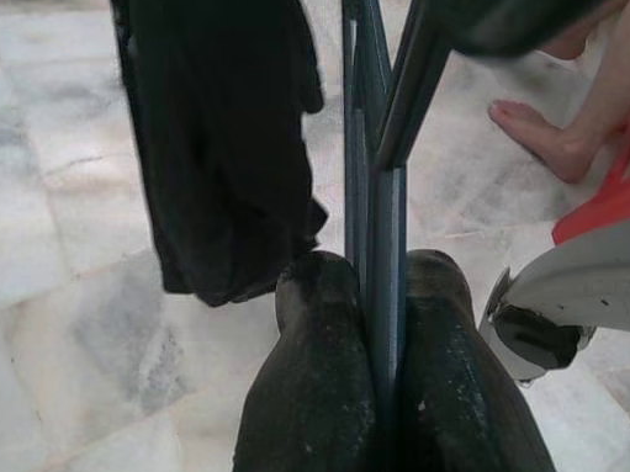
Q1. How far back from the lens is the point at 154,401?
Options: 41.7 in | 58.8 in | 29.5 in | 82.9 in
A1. 29.5 in

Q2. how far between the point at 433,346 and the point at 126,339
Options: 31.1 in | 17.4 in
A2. 31.1 in

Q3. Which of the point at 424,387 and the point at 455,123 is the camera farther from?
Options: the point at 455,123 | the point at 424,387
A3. the point at 455,123

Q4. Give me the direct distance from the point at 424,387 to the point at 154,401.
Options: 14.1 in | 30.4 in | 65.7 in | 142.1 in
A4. 30.4 in

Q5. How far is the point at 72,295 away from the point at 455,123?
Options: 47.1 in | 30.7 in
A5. 30.7 in

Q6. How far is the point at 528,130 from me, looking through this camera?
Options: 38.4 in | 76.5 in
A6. 38.4 in

